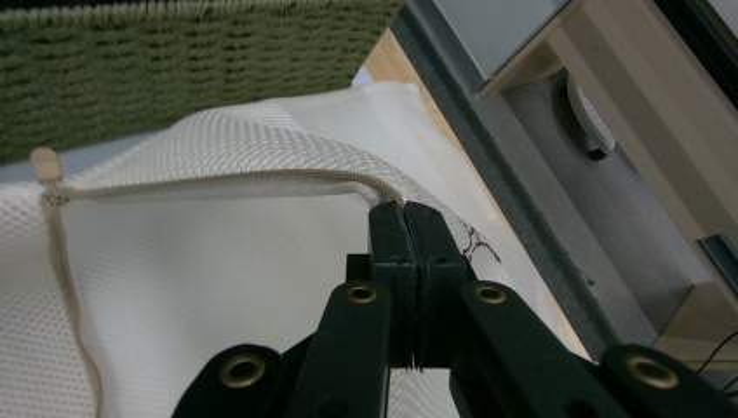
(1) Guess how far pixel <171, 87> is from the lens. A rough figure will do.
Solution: About 10 in.
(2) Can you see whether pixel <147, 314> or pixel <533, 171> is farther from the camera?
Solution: Pixel <533, 171>.
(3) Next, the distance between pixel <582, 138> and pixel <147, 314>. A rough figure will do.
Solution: About 74 in.
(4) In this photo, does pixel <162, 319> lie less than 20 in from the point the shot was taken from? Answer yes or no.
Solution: Yes.
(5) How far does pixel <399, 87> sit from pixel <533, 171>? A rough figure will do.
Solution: About 49 in.
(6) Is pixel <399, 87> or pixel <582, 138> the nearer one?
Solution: Pixel <399, 87>.
